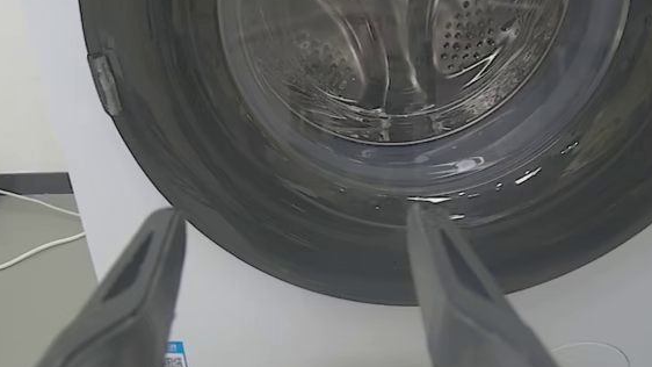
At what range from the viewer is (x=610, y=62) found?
0.439m

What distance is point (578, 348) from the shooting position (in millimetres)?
596

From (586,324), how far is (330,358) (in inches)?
10.42

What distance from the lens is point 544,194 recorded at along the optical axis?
46.4 cm

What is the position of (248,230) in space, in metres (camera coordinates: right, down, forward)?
(-0.067, 0.041, 0.489)

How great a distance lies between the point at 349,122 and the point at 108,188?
0.228 m

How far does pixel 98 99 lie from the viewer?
46.5 centimetres

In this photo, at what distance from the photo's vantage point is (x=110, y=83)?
1.400 feet

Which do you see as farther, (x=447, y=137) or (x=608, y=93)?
(x=447, y=137)

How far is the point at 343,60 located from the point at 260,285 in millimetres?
231

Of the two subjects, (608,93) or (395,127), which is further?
(395,127)

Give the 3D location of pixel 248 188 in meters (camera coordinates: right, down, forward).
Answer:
(-0.066, 0.005, 0.478)

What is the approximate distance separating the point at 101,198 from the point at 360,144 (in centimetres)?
24.4

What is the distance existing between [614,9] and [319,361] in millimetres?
432

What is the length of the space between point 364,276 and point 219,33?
23.9cm

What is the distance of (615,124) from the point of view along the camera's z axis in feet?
1.443

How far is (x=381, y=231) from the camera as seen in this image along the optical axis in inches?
19.34

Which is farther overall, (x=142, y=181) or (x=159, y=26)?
(x=142, y=181)

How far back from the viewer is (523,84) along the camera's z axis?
50.4cm

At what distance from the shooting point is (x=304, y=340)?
597mm

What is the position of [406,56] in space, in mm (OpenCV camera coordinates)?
(69, -110, 496)
